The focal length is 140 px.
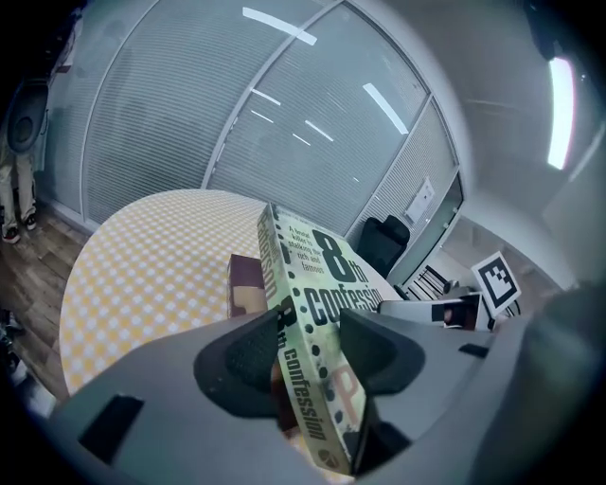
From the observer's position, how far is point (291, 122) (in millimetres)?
661

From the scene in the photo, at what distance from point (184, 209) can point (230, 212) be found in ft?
0.49

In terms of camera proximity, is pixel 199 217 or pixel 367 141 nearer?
pixel 199 217

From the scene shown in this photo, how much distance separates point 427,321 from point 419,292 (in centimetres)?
310.9

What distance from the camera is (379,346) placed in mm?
59

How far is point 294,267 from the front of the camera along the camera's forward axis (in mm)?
112

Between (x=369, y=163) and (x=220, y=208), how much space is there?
101.3cm

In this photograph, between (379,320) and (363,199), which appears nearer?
(379,320)

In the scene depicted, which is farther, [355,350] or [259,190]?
[259,190]

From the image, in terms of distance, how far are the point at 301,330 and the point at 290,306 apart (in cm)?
1.8

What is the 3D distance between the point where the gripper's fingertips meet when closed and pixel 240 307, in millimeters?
103

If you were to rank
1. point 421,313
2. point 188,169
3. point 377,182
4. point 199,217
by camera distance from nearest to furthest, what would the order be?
point 421,313
point 199,217
point 188,169
point 377,182

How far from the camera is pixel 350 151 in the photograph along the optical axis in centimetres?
83.7

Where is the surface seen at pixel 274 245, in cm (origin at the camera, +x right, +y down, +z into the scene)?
(-2.6, 0.3, 11.7)

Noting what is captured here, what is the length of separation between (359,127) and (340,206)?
1.885ft

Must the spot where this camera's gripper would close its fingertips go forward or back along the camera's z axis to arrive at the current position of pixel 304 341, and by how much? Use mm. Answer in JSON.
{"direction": "back", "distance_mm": 29}

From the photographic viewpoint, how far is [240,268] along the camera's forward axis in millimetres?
213

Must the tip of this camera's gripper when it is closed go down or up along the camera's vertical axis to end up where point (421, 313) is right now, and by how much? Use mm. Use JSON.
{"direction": "down", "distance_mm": 26}

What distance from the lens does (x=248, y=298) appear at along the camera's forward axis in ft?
0.57

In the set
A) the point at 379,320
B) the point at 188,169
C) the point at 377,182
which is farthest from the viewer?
the point at 377,182

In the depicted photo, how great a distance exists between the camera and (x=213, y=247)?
0.26 meters

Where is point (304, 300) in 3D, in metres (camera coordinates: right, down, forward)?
(-0.001, 0.043, 0.100)

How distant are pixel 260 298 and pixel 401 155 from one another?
1395 millimetres

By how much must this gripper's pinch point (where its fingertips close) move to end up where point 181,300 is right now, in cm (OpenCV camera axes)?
(-16.5, 2.1, 3.0)

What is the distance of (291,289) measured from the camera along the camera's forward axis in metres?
0.10

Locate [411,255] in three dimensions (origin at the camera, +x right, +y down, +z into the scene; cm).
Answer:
(185.4, 23.3, 215.8)

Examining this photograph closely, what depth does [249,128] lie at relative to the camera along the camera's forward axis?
61.8cm
